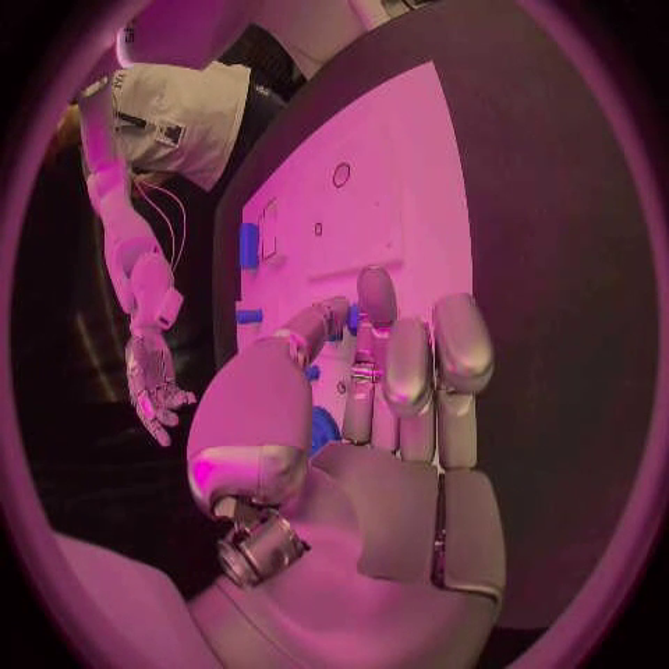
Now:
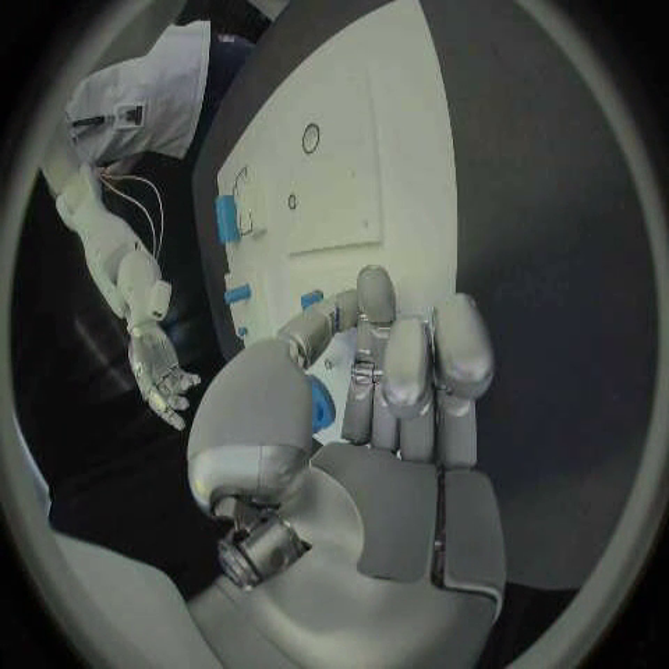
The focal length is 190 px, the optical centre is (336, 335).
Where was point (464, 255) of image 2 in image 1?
[477, 271]
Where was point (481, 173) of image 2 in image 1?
[487, 200]
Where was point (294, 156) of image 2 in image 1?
[324, 190]
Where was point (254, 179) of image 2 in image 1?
[282, 208]
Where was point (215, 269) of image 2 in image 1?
[227, 296]
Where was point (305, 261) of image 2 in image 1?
[325, 285]
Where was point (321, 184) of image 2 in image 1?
[348, 213]
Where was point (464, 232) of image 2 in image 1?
[476, 250]
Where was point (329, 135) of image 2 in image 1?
[358, 173]
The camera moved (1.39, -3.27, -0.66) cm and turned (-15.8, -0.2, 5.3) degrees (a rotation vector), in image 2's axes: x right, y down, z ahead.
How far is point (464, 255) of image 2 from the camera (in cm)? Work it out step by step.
In image 1: (477, 271)
Lens distortion: too large to triangulate
Estimated depth ≈ 9.9 cm
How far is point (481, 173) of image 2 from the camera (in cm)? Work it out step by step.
In image 1: (487, 200)
Lens distortion: too large to triangulate
Estimated depth ≈ 7.6 cm
